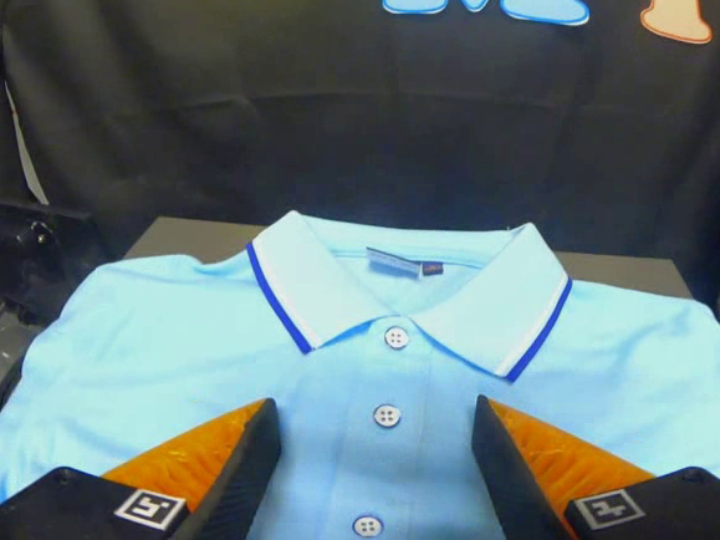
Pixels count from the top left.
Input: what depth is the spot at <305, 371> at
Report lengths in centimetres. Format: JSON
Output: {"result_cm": 15.3}
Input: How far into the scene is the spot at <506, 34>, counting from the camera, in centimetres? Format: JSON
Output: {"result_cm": 54.0}
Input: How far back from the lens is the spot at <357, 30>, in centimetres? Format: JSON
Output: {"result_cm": 60.5}
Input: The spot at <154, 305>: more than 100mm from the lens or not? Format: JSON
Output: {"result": true}
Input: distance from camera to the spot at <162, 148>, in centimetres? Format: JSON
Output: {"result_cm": 78.4}
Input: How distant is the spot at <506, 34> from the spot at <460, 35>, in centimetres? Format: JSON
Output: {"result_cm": 8.0}
